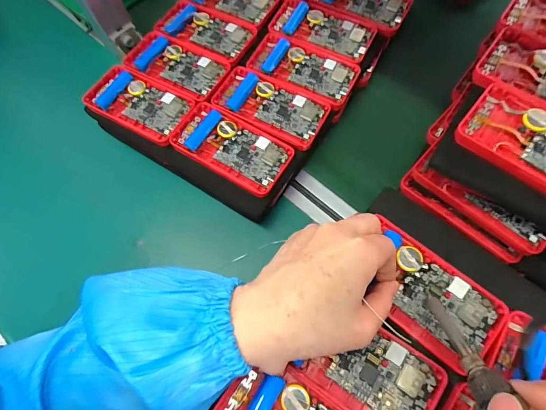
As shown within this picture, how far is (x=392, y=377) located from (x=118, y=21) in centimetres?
48.8

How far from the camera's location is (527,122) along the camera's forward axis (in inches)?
10.62

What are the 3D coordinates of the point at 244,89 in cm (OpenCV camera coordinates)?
(-3.2, -12.8, 38.7)

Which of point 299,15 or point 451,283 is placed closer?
point 451,283

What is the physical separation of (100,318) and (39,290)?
553mm

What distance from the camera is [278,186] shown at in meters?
0.36

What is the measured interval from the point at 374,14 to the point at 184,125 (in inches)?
10.68

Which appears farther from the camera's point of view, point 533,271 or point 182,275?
point 533,271

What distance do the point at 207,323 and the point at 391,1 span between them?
1.436 ft

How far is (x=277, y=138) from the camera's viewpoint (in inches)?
14.27

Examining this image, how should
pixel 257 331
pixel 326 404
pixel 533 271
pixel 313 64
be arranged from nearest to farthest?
pixel 257 331
pixel 326 404
pixel 533 271
pixel 313 64

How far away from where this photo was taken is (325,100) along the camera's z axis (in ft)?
1.25

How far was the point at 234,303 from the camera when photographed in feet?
0.71

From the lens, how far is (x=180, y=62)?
40.9 cm

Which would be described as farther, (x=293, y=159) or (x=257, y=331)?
(x=293, y=159)

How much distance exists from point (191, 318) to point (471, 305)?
0.669ft

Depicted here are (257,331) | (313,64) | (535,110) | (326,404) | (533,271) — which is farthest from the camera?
(313,64)

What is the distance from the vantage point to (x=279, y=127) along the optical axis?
371 mm

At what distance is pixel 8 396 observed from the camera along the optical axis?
8.43 inches

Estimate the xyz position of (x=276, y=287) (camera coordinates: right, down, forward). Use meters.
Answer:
(0.002, 0.051, 0.216)

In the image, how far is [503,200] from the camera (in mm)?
278

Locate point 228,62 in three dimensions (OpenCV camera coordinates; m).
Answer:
(-0.052, -0.165, 0.403)
